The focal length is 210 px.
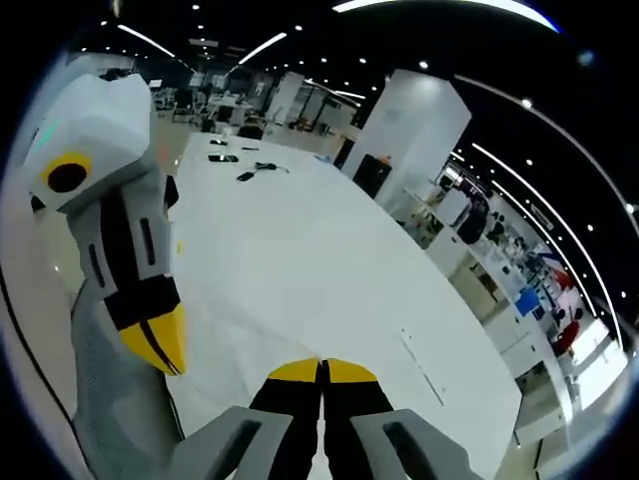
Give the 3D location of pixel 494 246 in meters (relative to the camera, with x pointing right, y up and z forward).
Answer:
(1.857, 0.113, 1.691)

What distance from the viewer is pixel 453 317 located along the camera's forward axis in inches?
29.03

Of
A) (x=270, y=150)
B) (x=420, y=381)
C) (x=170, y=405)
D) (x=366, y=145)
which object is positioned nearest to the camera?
(x=170, y=405)

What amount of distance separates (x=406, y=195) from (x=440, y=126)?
1192 millimetres

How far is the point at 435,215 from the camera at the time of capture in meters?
2.212

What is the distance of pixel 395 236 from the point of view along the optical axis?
1061mm

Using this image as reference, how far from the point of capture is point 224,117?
3.916 meters

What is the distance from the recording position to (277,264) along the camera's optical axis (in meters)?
0.559

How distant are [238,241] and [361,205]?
2.722ft

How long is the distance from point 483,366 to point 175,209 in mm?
1264

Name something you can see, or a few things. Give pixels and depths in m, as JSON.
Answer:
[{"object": "table", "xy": [300, 240], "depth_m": 0.682}]

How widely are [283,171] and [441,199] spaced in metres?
2.184

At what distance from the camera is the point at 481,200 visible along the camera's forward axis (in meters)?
3.158

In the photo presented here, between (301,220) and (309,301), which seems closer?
(309,301)

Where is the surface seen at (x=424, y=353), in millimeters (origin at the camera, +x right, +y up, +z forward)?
(310, -288, 529)

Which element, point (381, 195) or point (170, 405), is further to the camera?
point (381, 195)

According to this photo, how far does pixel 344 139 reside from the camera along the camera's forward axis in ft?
10.951

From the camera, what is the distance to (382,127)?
2583 mm
